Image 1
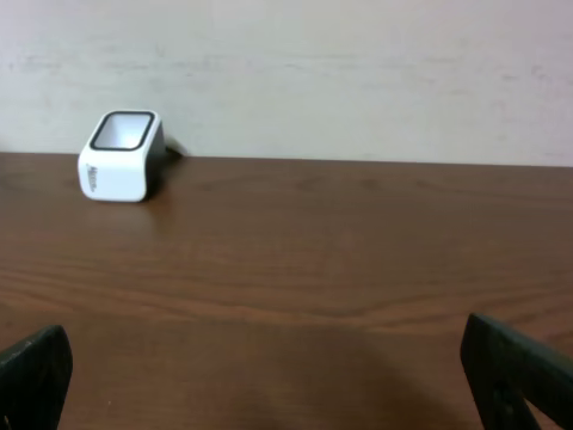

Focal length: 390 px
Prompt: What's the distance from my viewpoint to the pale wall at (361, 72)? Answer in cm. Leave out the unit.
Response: 54.2

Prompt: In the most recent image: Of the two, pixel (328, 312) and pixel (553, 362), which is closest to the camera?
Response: pixel (553, 362)

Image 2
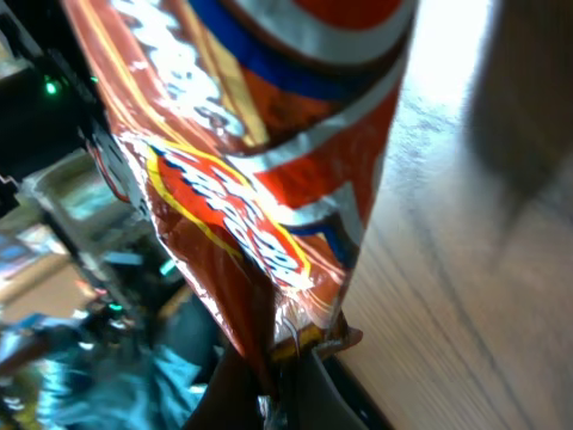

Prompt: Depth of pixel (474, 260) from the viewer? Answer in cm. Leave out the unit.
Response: 12.7

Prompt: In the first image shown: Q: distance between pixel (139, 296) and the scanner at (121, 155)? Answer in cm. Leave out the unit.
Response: 20.0

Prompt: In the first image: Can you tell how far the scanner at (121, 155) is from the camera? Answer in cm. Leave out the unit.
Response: 46.1

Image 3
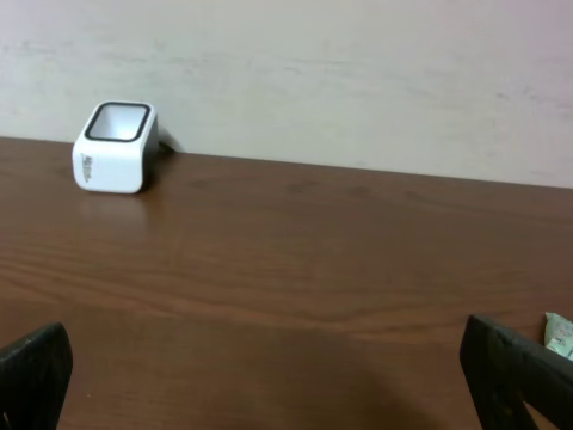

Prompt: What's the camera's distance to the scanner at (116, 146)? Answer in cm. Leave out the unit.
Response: 45.9

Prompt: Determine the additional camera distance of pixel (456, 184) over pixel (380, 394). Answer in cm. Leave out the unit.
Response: 32.6

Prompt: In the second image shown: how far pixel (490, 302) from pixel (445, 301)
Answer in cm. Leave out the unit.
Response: 1.8

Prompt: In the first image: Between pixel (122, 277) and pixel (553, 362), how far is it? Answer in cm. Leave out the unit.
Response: 35.9

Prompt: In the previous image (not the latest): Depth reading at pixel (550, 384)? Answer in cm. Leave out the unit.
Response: 13.6

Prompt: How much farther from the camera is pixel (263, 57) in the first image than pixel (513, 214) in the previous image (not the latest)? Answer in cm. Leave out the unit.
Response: 43.0

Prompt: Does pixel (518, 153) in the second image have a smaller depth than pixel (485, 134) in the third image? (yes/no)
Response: yes

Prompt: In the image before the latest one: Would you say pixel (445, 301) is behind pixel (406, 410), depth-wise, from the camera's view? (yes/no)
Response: no

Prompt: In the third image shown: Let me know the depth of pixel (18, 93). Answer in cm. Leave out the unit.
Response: 57.7

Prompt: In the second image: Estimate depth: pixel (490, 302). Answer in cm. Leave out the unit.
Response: 13.3

